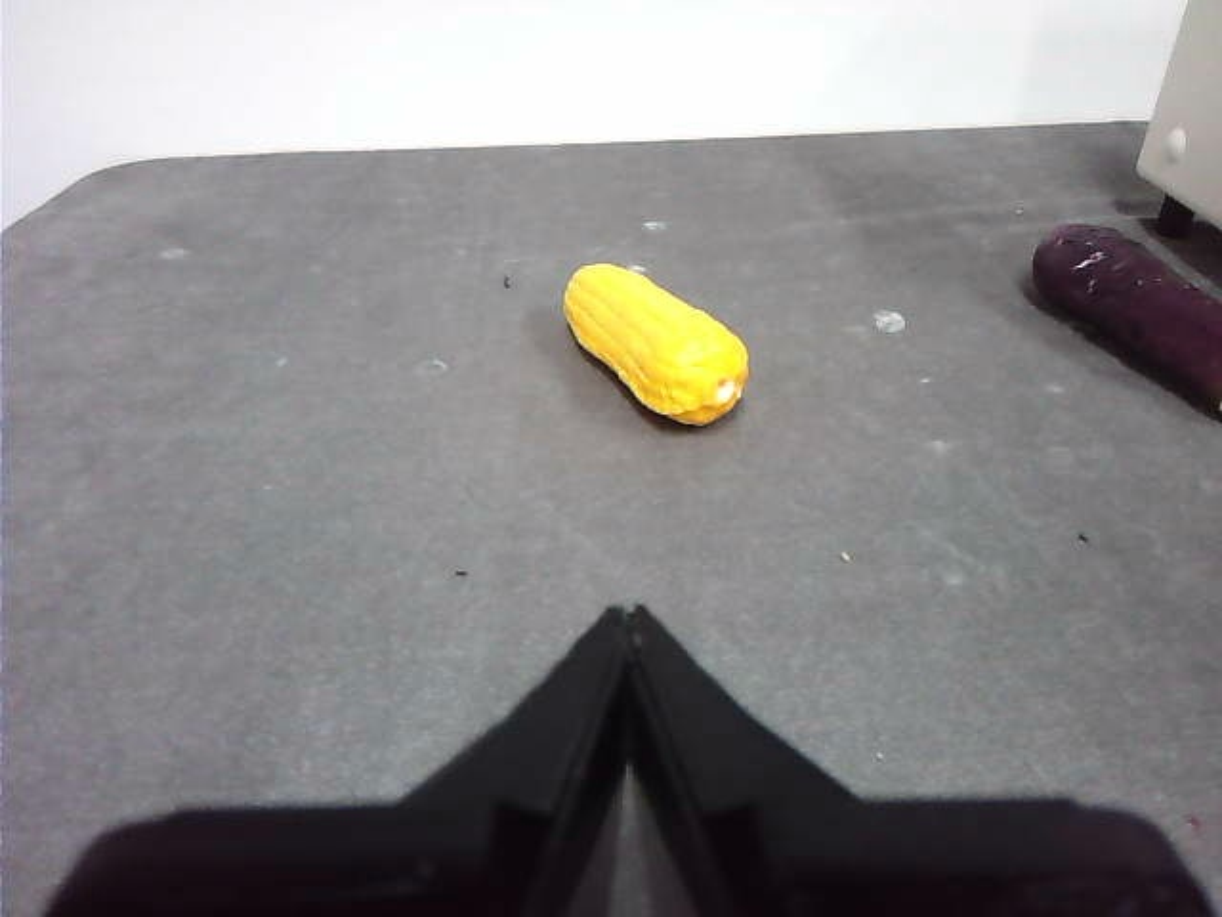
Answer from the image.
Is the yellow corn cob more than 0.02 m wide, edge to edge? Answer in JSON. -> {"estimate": true}
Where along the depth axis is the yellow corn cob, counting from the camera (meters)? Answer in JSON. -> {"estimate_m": 0.36}
